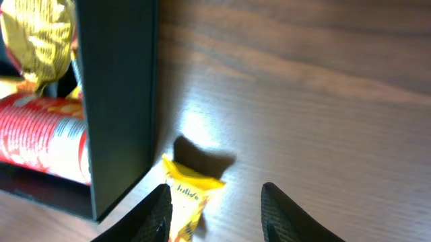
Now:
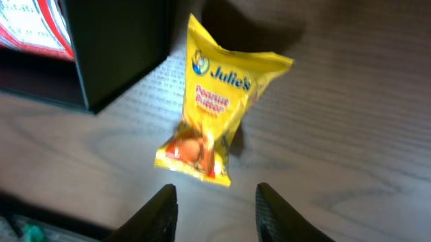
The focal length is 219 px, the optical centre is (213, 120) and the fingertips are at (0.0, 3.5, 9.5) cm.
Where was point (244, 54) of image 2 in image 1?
[196, 176]
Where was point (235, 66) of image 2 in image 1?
[190, 184]
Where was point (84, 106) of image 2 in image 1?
[93, 218]
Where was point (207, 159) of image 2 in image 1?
out of view
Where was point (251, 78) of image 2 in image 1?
[199, 193]
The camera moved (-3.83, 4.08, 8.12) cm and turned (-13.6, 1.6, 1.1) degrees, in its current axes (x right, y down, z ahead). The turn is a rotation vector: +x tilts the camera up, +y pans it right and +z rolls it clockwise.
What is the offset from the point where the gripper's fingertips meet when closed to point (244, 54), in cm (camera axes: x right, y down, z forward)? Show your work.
Match in image 1: (196, 176)
Lens distortion: small
Without the rotation = (196, 176) rotated by (13.6, -1.6, -1.1) degrees = (191, 123)
Parallax in y = 123 − 54 = 69 px
Pixels from centre = 123 − 120 = 3 px
Depth = (focal length × move down − pixels from centre × move ahead) ÷ parallax = (219 × 4.08 − 3 × 8.12) ÷ 69 = (893.52 − 24.36) ÷ 69 = 869.16 ÷ 69 = 12.6 cm
Right of the camera = (x − centre x) × depth ÷ focal length = (244 − 213) × 12.6 ÷ 219 = 1.8 cm
Down from the camera = (y − centre y) × depth ÷ focal length = (54 − 120) × 12.6 ÷ 219 = -3.8 cm
Offset = (right, down, depth) − fingertips = (1.8, -3.8, 12.6) − (0.0, 3.5, 9.5) = (1.8, -7.3, 3.1) cm
Between the fingers? no
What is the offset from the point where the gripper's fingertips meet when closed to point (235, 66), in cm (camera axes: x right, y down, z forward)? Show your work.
Match in image 1: (190, 184)
Lens distortion: small
Without the rotation = (190, 184) rotated by (13.6, -1.6, -1.1) degrees = (186, 131)
Parallax in y = 131 − 66 = 65 px
Pixels from centre = 131 − 120 = 11 px
Depth = (focal length × move down − pixels from centre × move ahead) ÷ parallax = (219 × 4.08 − 11 × 8.12) ÷ 65 = (893.52 − 89.32) ÷ 65 = 804.2 ÷ 65 = 12.4 cm
Right of the camera = (x − centre x) × depth ÷ focal length = (235 − 213) × 12.4 ÷ 219 = 1.2 cm
Down from the camera = (y − centre y) × depth ÷ focal length = (66 − 120) × 12.4 ÷ 219 = -3.1 cm
Offset = (right, down, depth) − fingertips = (1.2, -3.1, 12.4) − (0.0, 3.5, 9.5) = (1.2, -6.6, 2.9) cm
Between the fingers? no
